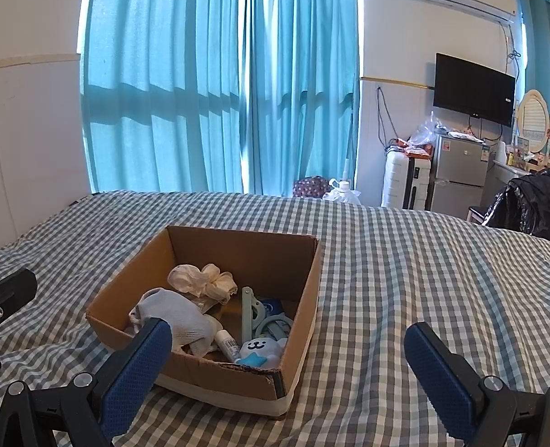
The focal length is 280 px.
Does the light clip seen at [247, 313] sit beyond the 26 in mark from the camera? No
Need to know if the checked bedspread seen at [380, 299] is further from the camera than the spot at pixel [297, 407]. Yes
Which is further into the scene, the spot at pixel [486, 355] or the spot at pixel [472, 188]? The spot at pixel [472, 188]
